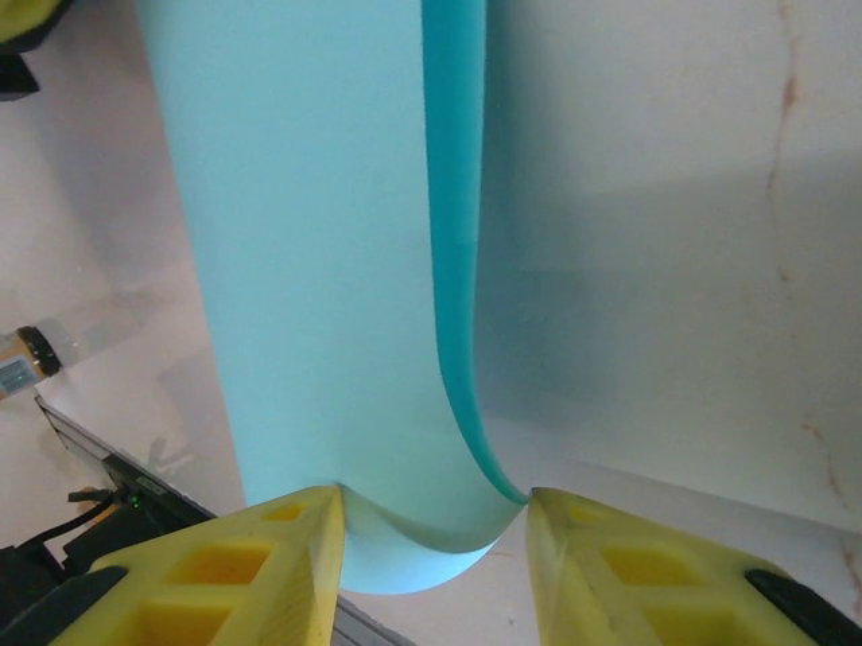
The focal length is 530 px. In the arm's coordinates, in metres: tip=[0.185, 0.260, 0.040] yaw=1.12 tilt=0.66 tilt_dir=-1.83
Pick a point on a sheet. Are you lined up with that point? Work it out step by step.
Sheet: pixel (310, 269)
Spot straight below the gripper: (445, 502)
Offset right in the image ≈ -0.032 m
Offset up in the image ≈ 0.037 m
Image right, in the arm's axes = (cos(yaw), sin(yaw)) = (cos(1.12), sin(1.12)) = (0.436, 0.900)
Image up, in the arm's axes = (-sin(yaw), cos(yaw)) = (-0.900, 0.436)
Move = offset right · image right + offset up · image up = -0.032 · (0.436, 0.900) + 0.037 · (-0.900, 0.436) = (-0.047, -0.013) m
Target = tip + move = (0.185, 0.260) + (-0.047, -0.013) = (0.138, 0.247) m
Length of the move = √((-0.047)² + (-0.013)²) = 0.049 m
Lined up (within 0.02 m)? 0.049 ≥ 0.02, so no
